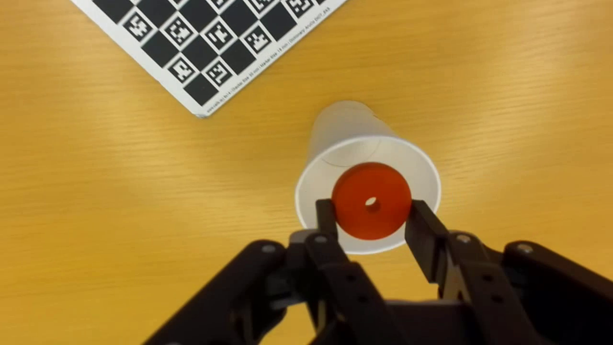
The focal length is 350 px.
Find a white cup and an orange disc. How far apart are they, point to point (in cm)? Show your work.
White cup: at (341, 139), depth: about 18.9 cm
Orange disc: at (371, 192), depth: about 16.1 cm
Difference in the image plane: about 2.9 cm
Depth difference = 18.9 - 16.1 = 2.8 cm
Total distance = sqrt(difference in the image plane^2 + depth difference^2) = sqrt(2.9^2 + 2.8^2) = 4.0 cm
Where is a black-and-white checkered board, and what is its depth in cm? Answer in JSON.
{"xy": [205, 43], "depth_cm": 26.0}
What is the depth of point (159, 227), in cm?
35.3
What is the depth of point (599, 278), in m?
0.104
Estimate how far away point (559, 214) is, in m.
0.365
